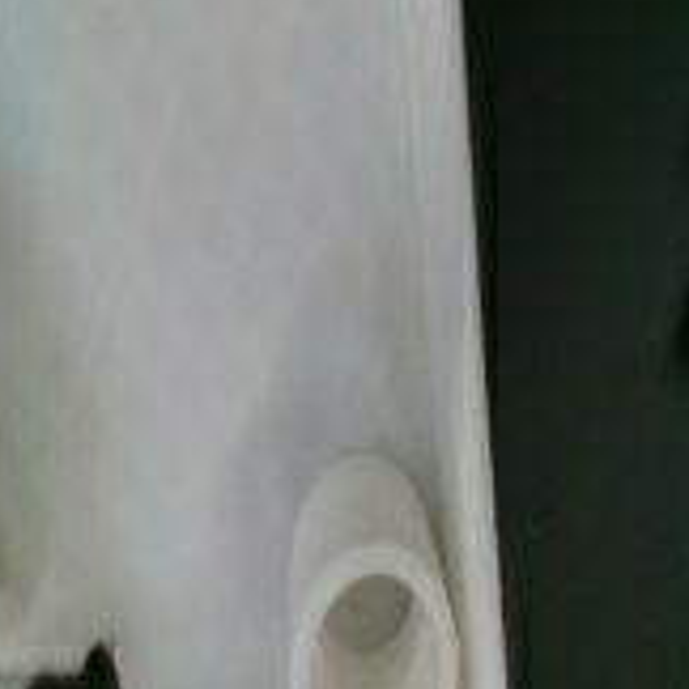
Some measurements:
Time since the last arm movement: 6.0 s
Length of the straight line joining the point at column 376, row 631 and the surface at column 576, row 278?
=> 6.5 cm
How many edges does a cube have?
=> A cube has twelve edges.
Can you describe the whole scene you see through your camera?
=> I see a pale, whitish surface with a raised edge running along its right side, and a very dark area beyond that edge. Near the bottom, a white hollow cylinder with an open end sits close to the edge. A small dark object is partly visible in the lower left corner, and the picture is rather blurry.
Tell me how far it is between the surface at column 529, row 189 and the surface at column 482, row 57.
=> 1.9 cm
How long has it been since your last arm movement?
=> 6.0 s
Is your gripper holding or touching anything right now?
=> I can't see my gripper clearly holding or touching anything in this view.
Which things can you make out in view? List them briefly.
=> A white hollow cylinder, a pale surface with a raised edge, a dark area to the right, and a small dark object in the lower left corner.
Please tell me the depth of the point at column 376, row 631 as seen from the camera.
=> 15.6 cm
